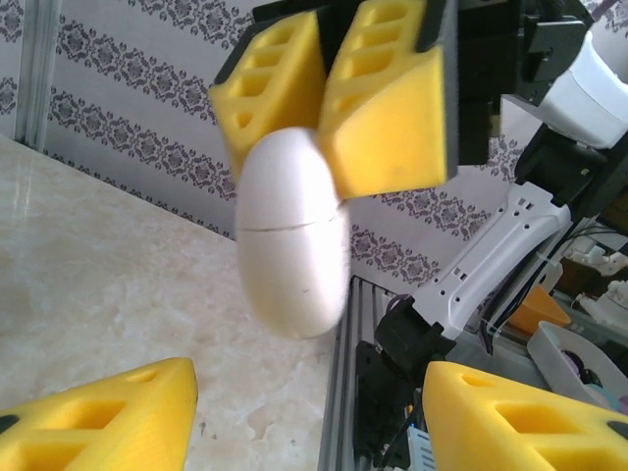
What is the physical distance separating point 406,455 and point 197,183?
0.604m

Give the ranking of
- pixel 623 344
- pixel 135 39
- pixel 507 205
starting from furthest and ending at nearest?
pixel 623 344 → pixel 135 39 → pixel 507 205

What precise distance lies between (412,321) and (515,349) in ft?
1.653

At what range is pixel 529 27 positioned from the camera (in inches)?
7.92

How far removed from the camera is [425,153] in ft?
0.310

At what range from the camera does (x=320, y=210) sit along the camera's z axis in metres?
0.076

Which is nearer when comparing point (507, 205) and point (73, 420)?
point (73, 420)

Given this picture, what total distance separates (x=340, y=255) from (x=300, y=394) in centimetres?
44.5

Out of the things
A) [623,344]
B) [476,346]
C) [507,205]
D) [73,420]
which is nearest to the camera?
[73,420]

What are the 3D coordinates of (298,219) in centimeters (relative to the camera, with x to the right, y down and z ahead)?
(-0.2, -0.4, 7.3)

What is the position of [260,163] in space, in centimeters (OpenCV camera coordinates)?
(-0.9, -1.5, 7.8)

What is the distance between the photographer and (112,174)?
0.805 metres

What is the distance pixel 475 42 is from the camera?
0.130 m

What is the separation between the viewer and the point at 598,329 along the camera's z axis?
1.137 metres

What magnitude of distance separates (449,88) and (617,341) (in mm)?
1419

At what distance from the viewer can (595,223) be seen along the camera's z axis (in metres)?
0.576

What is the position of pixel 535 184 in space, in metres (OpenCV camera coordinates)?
(0.251, -0.059, 0.421)

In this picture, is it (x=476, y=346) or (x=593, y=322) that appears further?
(x=593, y=322)

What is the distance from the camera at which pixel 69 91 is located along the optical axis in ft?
2.465

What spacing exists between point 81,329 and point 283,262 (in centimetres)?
45.1

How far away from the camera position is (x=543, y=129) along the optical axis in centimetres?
42.7

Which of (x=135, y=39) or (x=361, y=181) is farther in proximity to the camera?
(x=135, y=39)

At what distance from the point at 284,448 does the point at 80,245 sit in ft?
1.299
